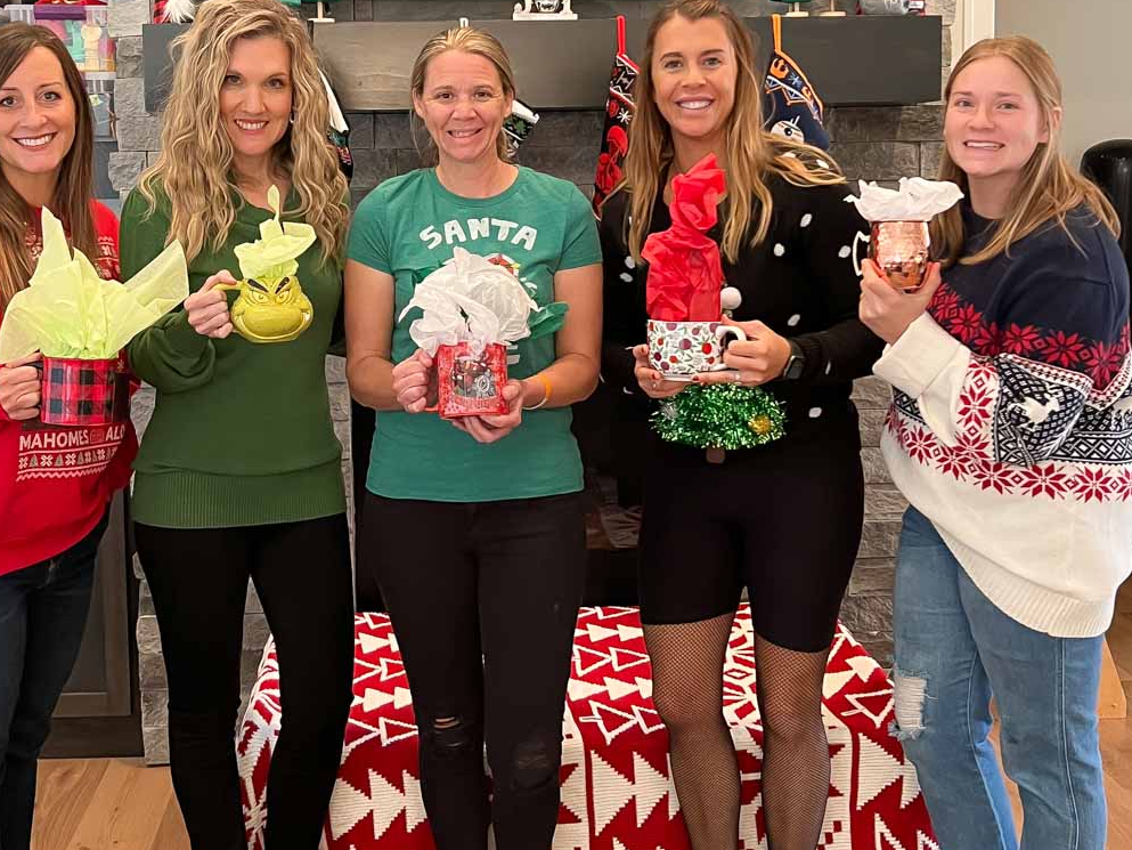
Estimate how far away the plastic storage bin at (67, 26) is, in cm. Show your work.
Opposite edges: (6, 11), (107, 11)
Actual span ≈ 23.0 cm
Span in the image = 107 - 6 = 101 px
Focal length ≈ 1430 px
Distance = focal length * actual span / span in the image = 1430 * 23.0 / 101 = 325.6 cm
